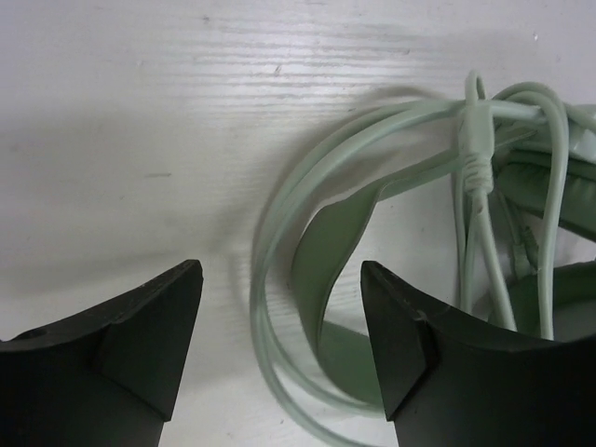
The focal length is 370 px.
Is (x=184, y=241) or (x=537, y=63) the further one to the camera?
(x=537, y=63)

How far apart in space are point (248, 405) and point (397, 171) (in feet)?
0.493

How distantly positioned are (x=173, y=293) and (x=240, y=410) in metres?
0.120

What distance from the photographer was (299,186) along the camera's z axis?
165 millimetres

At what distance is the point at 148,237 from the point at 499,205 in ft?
0.631

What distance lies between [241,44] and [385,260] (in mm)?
130

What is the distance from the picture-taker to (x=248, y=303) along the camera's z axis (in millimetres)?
185

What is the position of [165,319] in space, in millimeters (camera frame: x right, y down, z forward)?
(-40, 27, 106)

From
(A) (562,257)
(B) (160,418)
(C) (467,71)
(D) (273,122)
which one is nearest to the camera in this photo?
(B) (160,418)

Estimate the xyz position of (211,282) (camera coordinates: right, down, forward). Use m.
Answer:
(-0.043, 0.026, 0.176)

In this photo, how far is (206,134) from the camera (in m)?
0.157

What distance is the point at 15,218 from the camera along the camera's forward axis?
143mm

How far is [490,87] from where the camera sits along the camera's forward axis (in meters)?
0.194

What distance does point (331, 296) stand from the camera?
0.200 m

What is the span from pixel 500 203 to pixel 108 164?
206 mm

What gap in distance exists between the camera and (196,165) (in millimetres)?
159

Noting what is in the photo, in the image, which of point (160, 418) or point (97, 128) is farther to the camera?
point (97, 128)

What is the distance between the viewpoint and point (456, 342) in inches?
2.56

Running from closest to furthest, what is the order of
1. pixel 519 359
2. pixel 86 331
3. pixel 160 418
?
pixel 519 359, pixel 86 331, pixel 160 418

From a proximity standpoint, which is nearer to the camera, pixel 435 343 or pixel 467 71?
pixel 435 343

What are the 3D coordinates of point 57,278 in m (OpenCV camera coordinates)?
(-0.104, 0.021, 0.154)

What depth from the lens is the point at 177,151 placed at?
15.5 cm

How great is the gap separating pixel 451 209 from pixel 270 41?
0.132m
